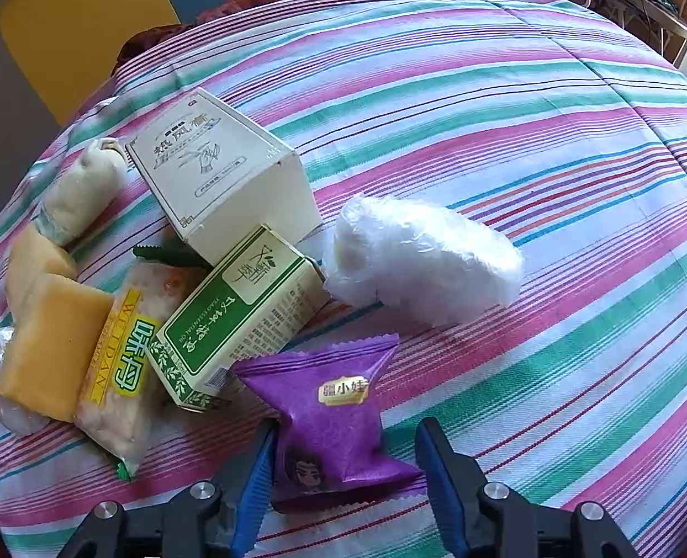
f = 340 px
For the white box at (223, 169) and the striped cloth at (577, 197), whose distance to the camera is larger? The striped cloth, I'd say.
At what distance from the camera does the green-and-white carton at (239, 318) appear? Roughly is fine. About 114 mm.
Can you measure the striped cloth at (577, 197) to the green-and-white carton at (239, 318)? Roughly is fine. It's about 175 mm.
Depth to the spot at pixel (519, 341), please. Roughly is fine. It's about 123 mm away.
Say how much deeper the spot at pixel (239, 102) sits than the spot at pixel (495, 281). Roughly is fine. Something like 109 mm.
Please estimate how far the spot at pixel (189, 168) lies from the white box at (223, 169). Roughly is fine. That's roughly 19 mm.
